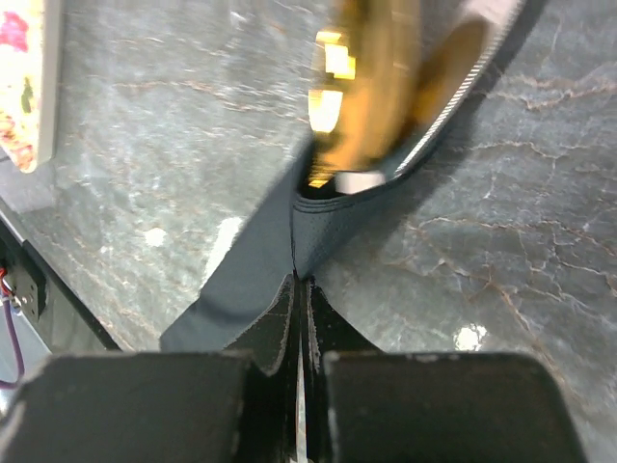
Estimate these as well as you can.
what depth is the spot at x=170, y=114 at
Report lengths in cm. 19.6
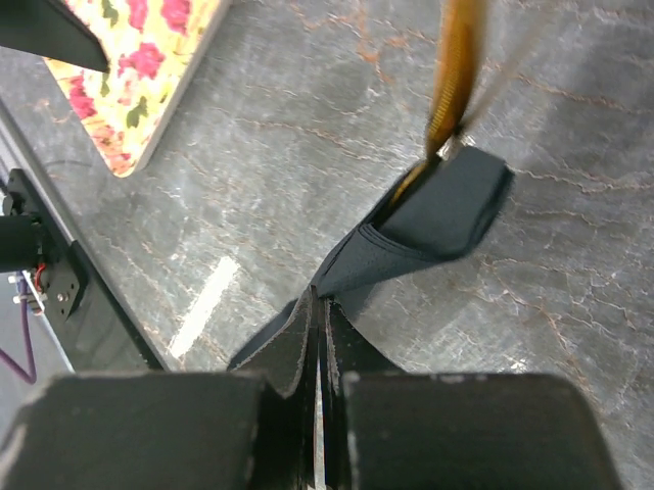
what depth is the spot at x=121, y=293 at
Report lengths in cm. 38.5
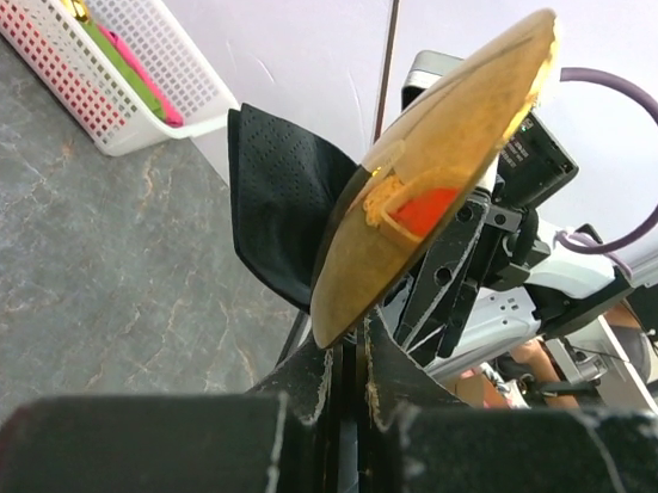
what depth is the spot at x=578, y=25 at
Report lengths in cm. 67.5
